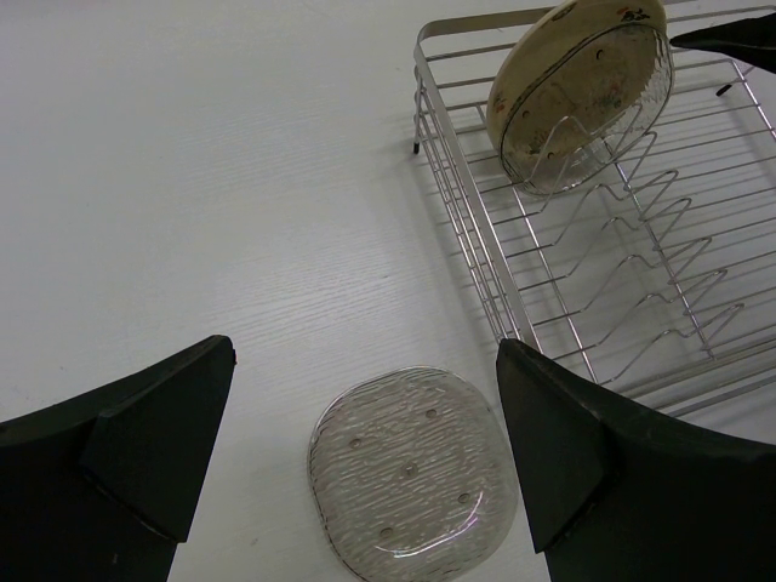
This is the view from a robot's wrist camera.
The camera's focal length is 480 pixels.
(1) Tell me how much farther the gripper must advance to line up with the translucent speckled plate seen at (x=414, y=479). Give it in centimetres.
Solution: The translucent speckled plate seen at (x=414, y=479): 3.6 cm.
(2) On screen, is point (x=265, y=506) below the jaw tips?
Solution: Yes.
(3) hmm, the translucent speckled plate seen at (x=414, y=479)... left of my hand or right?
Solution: Right, no doubt.
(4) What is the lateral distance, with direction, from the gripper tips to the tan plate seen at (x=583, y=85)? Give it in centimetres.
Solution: That's 17.2 cm right.
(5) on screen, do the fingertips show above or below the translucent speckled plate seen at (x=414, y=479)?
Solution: In the image, the fingertips are above the translucent speckled plate seen at (x=414, y=479).
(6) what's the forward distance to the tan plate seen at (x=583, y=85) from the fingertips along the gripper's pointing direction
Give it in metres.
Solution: It's 0.300 m.
